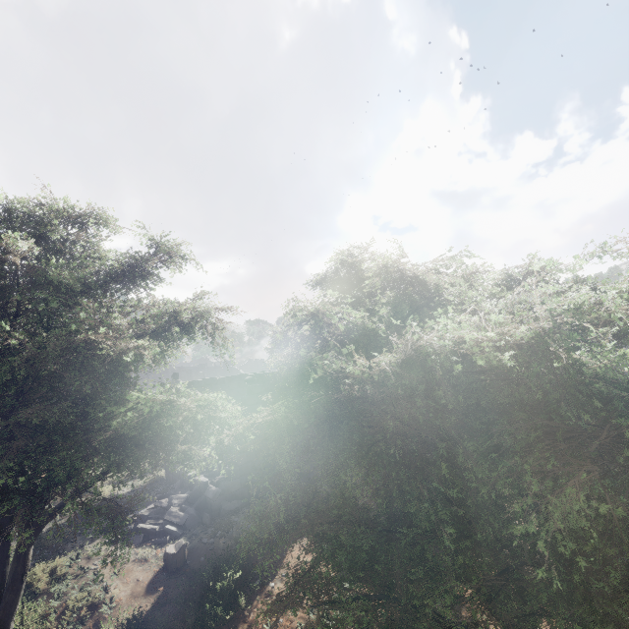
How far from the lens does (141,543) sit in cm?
980

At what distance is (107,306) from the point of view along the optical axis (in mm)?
7848

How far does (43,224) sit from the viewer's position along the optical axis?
614cm

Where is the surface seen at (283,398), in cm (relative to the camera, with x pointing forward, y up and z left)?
(750, -200, 74)

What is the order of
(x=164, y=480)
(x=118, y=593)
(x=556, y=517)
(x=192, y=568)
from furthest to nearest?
(x=164, y=480), (x=192, y=568), (x=118, y=593), (x=556, y=517)

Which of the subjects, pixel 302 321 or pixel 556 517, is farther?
pixel 302 321

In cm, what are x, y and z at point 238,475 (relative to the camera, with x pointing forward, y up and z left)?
(1162, -594, 281)

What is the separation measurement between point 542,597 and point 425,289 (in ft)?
12.3

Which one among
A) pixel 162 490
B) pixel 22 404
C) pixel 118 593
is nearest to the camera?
pixel 22 404

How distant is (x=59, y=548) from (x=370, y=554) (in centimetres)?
1063

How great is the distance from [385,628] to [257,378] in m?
10.3

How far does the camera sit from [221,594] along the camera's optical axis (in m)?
7.33

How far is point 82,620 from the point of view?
7.04 meters

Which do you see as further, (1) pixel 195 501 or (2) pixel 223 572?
(1) pixel 195 501

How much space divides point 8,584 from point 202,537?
16.4ft

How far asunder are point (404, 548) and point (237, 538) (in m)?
7.55

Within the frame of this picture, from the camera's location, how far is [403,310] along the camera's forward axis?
4.58 metres

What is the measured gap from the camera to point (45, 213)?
6.69 metres

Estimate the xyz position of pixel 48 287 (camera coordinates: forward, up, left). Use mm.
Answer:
(5672, 487, 4795)

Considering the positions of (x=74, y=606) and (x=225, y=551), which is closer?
(x=74, y=606)

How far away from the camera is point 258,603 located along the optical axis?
24.1ft

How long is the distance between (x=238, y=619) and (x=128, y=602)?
2.84m

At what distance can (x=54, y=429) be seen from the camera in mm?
5102
